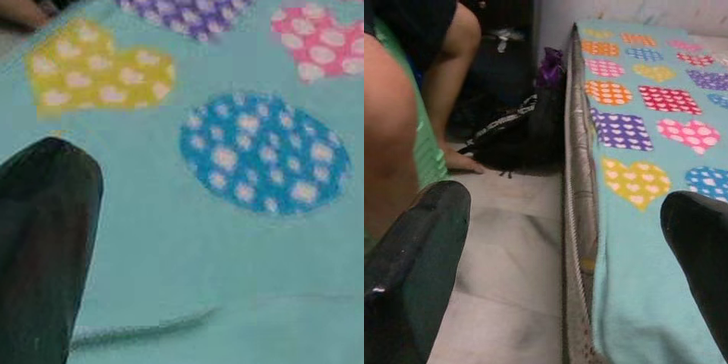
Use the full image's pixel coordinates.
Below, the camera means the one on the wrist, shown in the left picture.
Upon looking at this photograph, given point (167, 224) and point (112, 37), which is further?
point (112, 37)

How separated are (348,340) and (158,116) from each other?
222 mm

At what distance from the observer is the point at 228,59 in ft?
1.816

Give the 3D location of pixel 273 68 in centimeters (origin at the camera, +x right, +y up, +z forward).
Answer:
(8.4, 10.3, 55.1)

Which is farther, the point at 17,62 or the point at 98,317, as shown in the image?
the point at 17,62

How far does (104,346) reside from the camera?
34.5cm

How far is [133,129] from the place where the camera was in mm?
470

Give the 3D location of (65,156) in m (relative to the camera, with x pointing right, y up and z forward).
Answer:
(-0.017, 0.004, 0.095)

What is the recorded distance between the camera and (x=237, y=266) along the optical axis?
39.2 cm

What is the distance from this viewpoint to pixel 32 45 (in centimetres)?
52.5

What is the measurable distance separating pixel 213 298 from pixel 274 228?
7.4 centimetres

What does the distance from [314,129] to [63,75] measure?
0.678ft

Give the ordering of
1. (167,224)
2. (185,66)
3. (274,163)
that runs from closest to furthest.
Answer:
1. (167,224)
2. (274,163)
3. (185,66)

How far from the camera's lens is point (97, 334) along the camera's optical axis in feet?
1.135

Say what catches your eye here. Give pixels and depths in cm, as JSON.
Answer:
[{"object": "blanket", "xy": [273, 292], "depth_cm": 38.1}]

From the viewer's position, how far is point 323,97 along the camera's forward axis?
53.2cm

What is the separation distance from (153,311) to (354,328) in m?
0.121

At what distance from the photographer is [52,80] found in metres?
0.499
